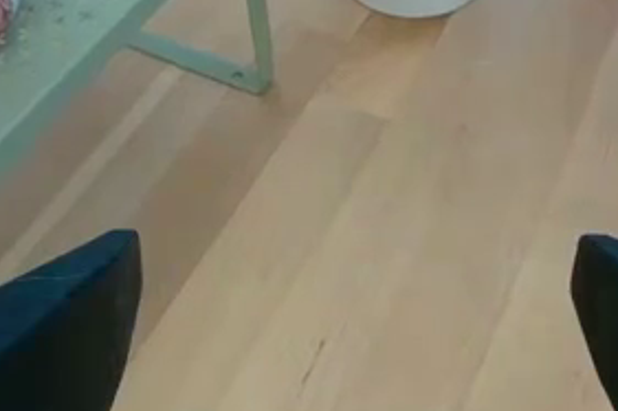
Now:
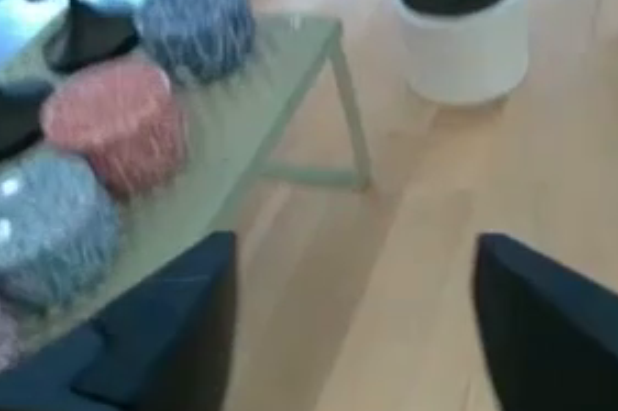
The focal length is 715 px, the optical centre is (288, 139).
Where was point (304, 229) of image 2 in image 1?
[183, 129]
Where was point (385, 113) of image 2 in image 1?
[310, 7]
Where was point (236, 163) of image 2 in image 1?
[69, 54]
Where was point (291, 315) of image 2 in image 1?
[144, 228]
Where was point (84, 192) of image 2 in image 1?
out of view
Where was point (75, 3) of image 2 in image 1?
out of view
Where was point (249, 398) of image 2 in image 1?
hidden
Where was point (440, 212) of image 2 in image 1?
[341, 138]
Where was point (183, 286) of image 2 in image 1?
on the gripper
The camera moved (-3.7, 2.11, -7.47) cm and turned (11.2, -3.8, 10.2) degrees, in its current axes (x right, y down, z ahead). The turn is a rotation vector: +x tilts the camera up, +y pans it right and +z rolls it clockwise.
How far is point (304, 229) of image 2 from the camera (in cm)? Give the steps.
In image 1: (183, 129)
Lens distortion: small
Without the rotation = (183, 129) rotated by (-11.2, 3.8, -10.2) degrees = (242, 284)
Disparity in x = 242 - 304 = -62 px
Pixels from centre = 242 - 288 = -46 px
Depth = (focal length × move right - pixels from centre × move ahead) / disparity = (715 × (-3.7) - (-46) × (-7.47)) / (-62) = (-2645.5 - 343.62) / (-62) = -2989.12 / (-62) = 48.2 cm
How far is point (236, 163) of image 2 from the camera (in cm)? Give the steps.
In image 1: (69, 54)
Lens distortion: small
Without the rotation = (69, 54) rotated by (-11.2, 3.8, -10.2) degrees = (121, 229)
Disparity in x = 121 - 236 = -115 px
Pixels from centre = 121 - 288 = -167 px
Depth = (focal length × move right - pixels from centre × move ahead) / disparity = (715 × (-3.7) - (-167) × (-7.47)) / (-115) = (-2645.5 - 1247.49) / (-115) = -3892.99 / (-115) = 33.9 cm
